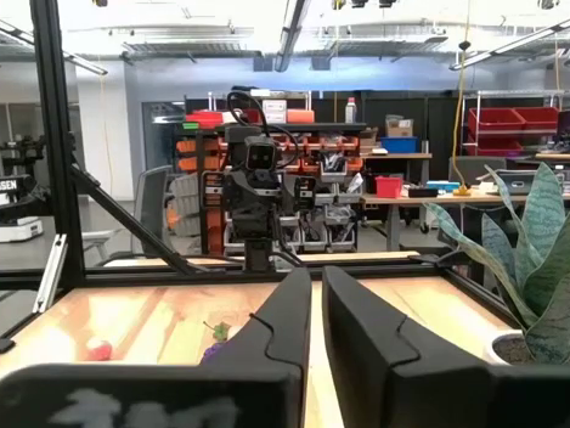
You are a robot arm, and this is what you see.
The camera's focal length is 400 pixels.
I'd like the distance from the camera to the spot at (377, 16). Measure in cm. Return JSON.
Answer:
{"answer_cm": 394}
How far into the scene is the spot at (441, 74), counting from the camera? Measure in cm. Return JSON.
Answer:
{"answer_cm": 466}
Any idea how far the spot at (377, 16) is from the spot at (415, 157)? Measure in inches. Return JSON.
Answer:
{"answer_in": 58}
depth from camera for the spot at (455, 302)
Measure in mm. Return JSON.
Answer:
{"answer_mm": 649}
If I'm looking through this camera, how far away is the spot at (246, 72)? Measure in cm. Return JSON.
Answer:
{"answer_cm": 477}
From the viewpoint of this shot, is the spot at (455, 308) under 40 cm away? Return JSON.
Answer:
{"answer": false}
